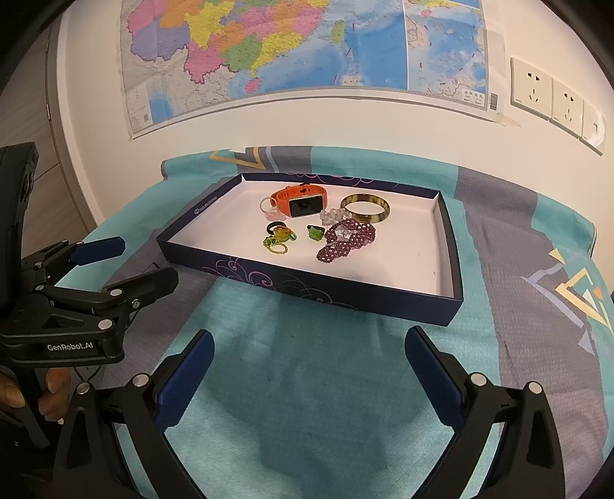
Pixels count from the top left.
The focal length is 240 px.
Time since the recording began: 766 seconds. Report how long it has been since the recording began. 766 seconds
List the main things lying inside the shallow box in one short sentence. The box holds an orange-strapped watch, a gold-coloured bangle, a dark red patterned scrunchie and some small green and clear items.
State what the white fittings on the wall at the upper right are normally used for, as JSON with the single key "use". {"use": "supplying electricity to plugged-in devices"}
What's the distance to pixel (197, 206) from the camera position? 27.9 centimetres
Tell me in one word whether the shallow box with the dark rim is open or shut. Open
